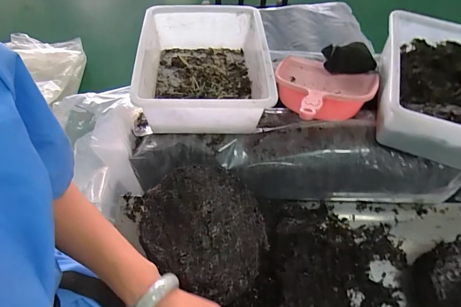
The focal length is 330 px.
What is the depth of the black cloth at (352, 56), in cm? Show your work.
Endpoints: (323, 66), (375, 60)
Real size ≈ 12.2 cm
Apparent size = √((375 − 323)² + (66 − 60)²) = 52 px
Distance = focal length × real size / apparent size = 330 × 12.2 / 52 = 77.4 cm
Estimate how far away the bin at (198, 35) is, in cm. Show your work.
Endpoints: (130, 80), (275, 80)
Real size ≈ 33.1 cm
Apparent size = 275 − 130 = 145 px
Distance = focal length × real size / apparent size = 330 × 33.1 / 145 = 75.3 cm
